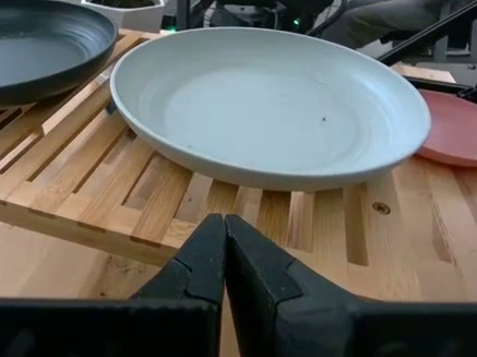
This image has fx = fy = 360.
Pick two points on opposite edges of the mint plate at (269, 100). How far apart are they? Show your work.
Real size: about 17.4 cm
Edges: (109, 86), (428, 132)
Apparent size = sqrt((428 - 109)^2 + (132 - 86)^2) = 322 px
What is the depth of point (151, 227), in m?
0.164
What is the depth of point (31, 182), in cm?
18.3
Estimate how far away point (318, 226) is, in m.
0.170
